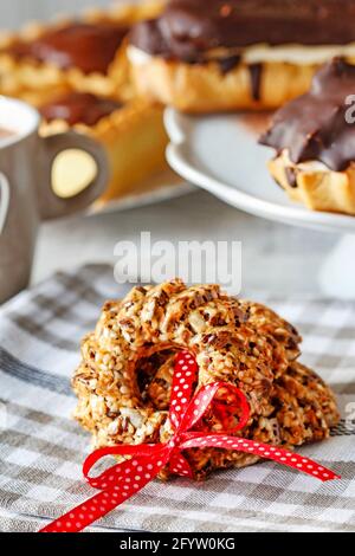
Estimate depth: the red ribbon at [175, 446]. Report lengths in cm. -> Roughly 48.2 cm.
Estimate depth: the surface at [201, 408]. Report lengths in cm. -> Roughly 48.1 cm.
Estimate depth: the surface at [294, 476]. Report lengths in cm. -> Roughly 48.8 cm.
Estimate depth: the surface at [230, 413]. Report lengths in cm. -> Roughly 48.7 cm.
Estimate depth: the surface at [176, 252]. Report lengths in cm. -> Roughly 69.1 cm.
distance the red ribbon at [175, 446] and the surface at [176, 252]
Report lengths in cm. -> Roughly 21.8 cm.
